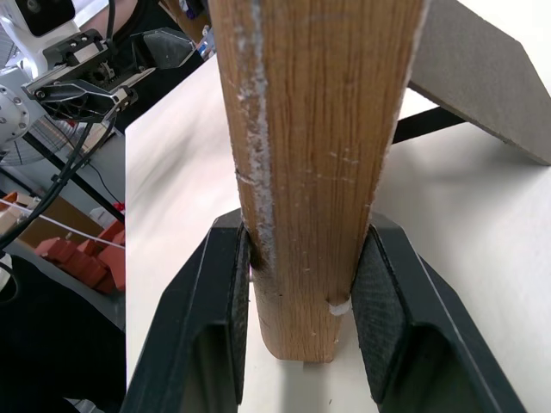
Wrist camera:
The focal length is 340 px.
Q1. Judging by depth only, is pixel <195, 298> nearer to the viewer than pixel <466, 189>?
A1. Yep

Q2. From the camera's point of view, is pixel <327, 212> more than 30 mm away?
A2. Yep

Q3. Which one is more in the foreground, pixel <157, 206> or pixel <72, 37>?
A3. Pixel <72, 37>

Q4. Work out how far pixel <195, 298> is from pixel <324, 106>. (in millimeters)
A4. 41 mm

Q5. What distance is pixel <324, 106> from the camera at (millimeters)?
A5. 57 mm

Q6. Work out how far pixel <166, 160> is from the camera's viewpoint. (in millimeters)
A6. 396 mm

Q7. Distance from pixel <157, 206> to pixel <72, 37> (millimeters)?
A7. 150 mm

Q8. Let me check the distance from pixel <466, 189> to pixel <166, 160>. (in millimeters)
A8. 324 mm

